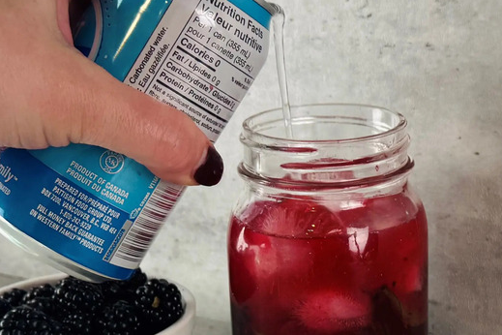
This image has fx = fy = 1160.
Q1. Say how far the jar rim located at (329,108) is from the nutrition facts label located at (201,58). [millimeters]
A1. 103 mm

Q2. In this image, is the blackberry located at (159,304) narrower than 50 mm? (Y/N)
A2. Y

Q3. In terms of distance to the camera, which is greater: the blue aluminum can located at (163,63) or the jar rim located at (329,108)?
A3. the jar rim

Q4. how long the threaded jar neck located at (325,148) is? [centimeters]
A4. 6.4 cm

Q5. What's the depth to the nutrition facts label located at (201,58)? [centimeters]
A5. 42.0 cm

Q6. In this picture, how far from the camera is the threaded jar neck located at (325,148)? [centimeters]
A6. 44.3 cm

